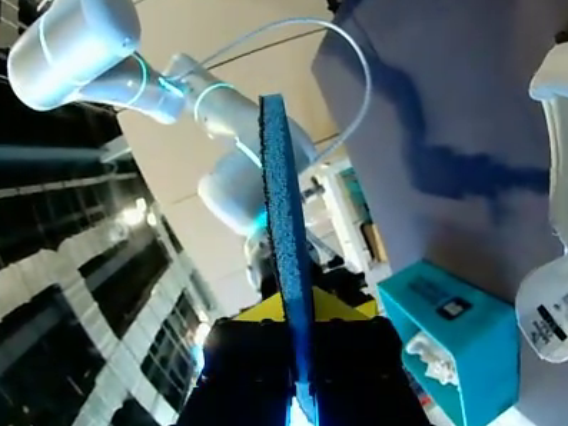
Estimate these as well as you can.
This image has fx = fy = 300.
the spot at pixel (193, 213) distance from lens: 7 feet
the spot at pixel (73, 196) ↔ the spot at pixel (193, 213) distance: 15 feet
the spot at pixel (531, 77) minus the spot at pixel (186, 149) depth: -6 feet
